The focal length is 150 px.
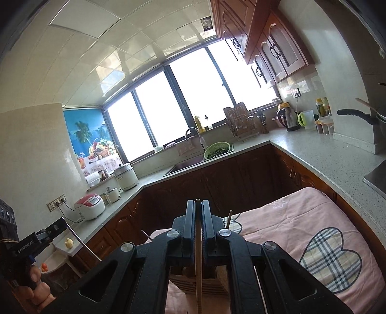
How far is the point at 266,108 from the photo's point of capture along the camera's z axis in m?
1.580

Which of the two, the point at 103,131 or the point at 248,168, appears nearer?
the point at 248,168

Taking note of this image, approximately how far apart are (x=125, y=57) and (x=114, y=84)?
625 millimetres

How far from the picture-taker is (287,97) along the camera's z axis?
1.549 meters

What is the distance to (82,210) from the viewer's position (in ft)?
3.353

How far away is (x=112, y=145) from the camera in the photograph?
220.9cm

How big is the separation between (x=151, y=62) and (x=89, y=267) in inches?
95.46

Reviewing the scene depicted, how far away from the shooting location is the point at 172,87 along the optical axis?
75.48 inches

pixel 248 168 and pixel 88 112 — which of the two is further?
pixel 88 112

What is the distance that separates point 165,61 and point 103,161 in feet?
5.738

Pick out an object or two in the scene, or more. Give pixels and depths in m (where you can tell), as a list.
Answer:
- wooden holder (183,282): 0.265 m
- sink (183,166)

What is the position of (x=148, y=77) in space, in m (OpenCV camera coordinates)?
(-0.722, -1.326, 1.888)

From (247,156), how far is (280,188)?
499 millimetres

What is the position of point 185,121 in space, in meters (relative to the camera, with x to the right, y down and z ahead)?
(-0.142, -0.628, 2.055)

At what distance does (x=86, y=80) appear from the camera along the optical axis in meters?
1.194

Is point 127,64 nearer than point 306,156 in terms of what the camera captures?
No

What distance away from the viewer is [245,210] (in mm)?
1490

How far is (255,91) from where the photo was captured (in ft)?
5.781
